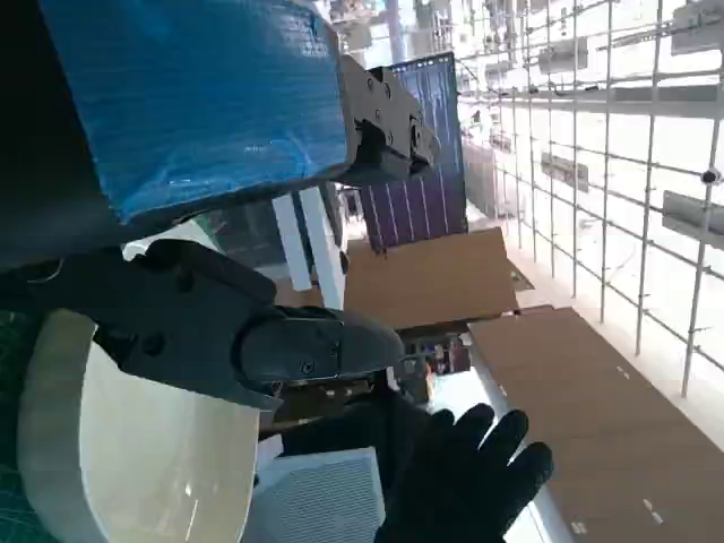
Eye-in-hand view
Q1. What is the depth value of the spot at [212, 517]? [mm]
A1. approx. 346 millimetres

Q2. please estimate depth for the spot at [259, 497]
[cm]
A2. approx. 105.8 centimetres

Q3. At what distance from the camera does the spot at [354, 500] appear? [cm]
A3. approx. 102.3 centimetres

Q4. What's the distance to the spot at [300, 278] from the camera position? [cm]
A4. approx. 151.6 centimetres

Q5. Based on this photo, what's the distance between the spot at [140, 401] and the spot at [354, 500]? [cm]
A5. approx. 84.1 centimetres

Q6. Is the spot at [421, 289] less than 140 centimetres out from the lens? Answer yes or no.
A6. no

